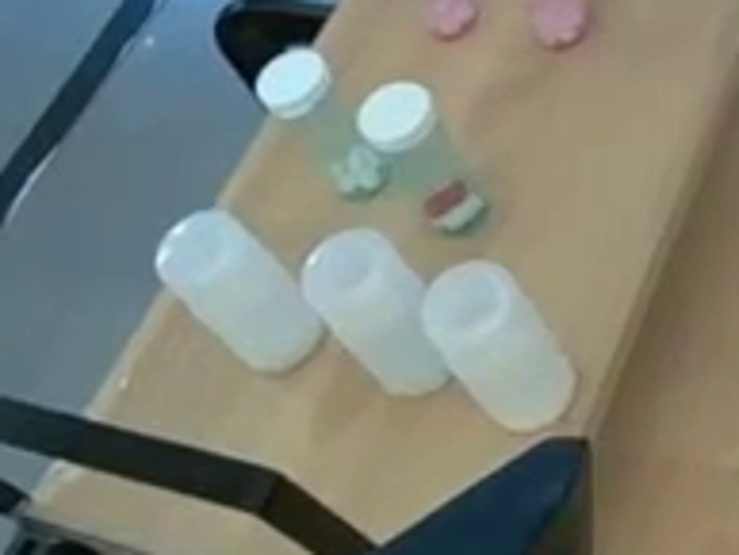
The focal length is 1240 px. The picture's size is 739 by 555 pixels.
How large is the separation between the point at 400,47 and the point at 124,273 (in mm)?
1423

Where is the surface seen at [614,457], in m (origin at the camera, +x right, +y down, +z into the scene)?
(0.090, 0.067, 0.453)

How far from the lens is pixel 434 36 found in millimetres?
549

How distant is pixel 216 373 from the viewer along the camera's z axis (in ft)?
1.624

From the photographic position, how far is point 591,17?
0.518 m

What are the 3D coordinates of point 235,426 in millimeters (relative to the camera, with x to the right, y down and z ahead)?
(-45, 54, 477)

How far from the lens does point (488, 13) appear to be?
21.47 inches

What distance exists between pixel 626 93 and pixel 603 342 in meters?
0.115

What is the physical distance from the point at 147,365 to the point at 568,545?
0.427 metres

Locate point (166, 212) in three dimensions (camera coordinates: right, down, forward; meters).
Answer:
(-0.280, -0.095, 1.972)

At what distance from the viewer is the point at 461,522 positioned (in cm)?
8.9

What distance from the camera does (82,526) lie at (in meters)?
0.482

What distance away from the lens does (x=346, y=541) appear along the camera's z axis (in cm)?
30.9

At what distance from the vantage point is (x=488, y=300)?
15.10 inches

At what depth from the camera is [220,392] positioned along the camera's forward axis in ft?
1.603

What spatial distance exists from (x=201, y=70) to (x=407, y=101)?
5.697 ft
